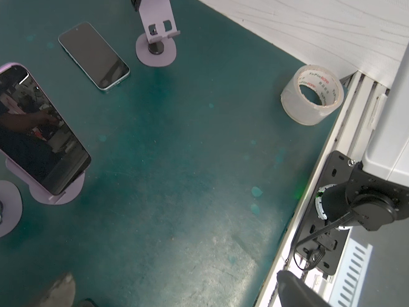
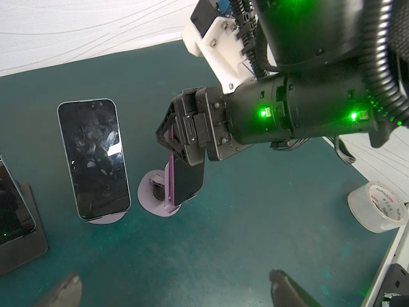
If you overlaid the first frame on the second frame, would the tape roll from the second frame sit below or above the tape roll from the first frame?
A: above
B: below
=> B
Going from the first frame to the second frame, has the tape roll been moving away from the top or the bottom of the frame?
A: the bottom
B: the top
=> B
